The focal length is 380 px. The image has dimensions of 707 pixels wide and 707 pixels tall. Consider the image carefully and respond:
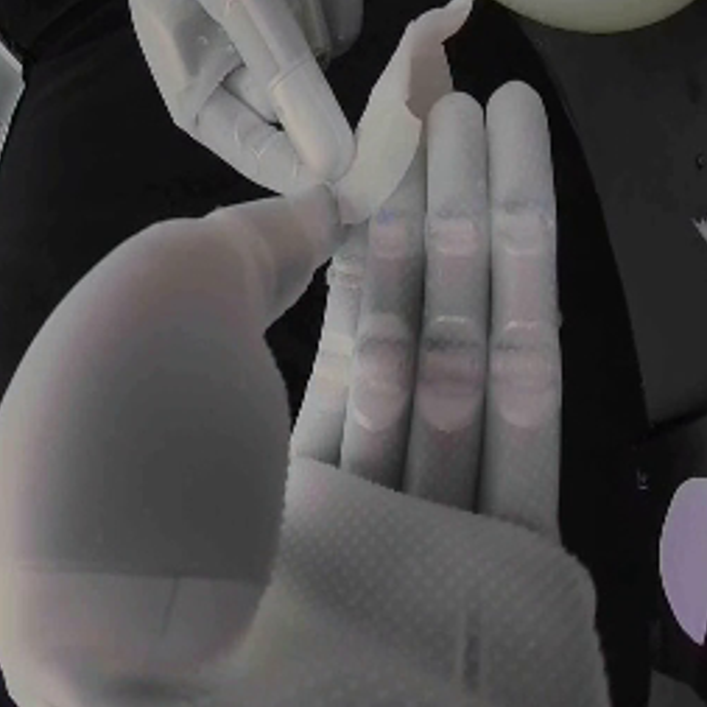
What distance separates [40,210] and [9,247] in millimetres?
146

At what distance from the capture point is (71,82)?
83.6cm

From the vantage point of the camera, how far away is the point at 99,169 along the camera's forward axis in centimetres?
74.7

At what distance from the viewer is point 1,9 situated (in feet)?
2.30

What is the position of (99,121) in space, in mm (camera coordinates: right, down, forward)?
(-669, -494, 777)

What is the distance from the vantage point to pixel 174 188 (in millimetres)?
702

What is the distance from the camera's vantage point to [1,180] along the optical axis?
823 millimetres

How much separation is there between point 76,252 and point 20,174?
451mm

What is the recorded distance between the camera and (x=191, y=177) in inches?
27.55

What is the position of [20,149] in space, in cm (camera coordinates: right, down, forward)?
(-106.3, -51.3, 83.0)

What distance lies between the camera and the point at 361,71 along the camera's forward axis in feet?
2.21

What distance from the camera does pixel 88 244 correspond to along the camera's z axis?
2.349 feet

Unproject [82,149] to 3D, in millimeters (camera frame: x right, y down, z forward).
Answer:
(-713, -430, 772)

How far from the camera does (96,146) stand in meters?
0.76
